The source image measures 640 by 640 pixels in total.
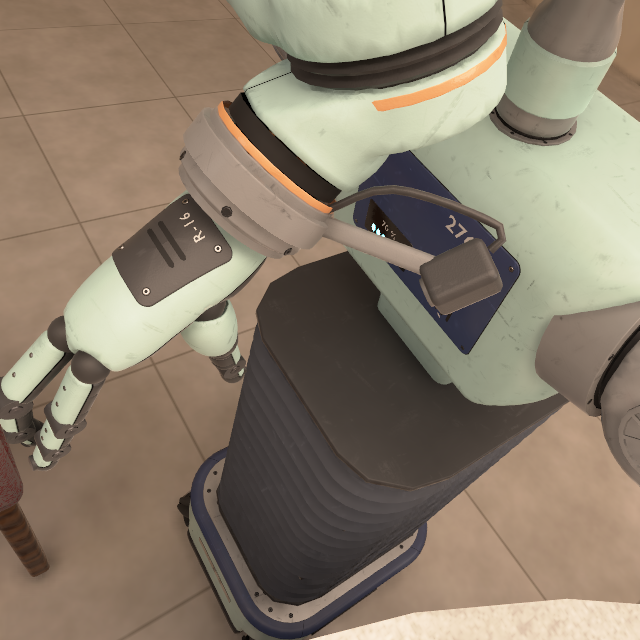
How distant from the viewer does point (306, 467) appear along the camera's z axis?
68.9cm

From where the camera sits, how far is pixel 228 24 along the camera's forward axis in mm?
2852

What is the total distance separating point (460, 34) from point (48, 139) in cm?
219.8

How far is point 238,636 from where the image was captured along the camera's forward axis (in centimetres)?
121.8

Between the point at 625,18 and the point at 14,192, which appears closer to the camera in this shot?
the point at 14,192

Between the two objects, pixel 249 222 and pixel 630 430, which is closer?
pixel 249 222

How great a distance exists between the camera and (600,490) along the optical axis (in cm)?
166.7

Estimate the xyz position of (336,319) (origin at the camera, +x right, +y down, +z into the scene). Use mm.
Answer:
(20, -1, 688)

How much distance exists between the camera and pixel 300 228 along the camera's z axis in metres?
0.20

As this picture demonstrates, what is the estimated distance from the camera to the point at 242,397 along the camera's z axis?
2.675 ft

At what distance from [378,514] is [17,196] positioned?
169.7 cm

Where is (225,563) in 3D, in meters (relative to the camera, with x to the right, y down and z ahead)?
(-0.182, 0.469, 1.074)

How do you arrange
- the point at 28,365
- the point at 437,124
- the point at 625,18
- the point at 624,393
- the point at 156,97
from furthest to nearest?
the point at 625,18 → the point at 156,97 → the point at 624,393 → the point at 28,365 → the point at 437,124

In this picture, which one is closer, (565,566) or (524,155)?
(524,155)

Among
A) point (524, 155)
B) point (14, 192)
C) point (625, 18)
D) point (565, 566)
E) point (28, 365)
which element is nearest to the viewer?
point (28, 365)

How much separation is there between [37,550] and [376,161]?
1.17 m

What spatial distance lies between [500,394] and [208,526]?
2.611ft

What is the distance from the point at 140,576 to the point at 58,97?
6.013 ft

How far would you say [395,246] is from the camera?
0.21 metres

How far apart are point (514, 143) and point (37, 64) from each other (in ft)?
8.04

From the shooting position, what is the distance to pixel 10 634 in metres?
1.13

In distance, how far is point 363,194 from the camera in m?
0.21

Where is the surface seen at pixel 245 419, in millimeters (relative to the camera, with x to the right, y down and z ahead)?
(-111, 148, 830)
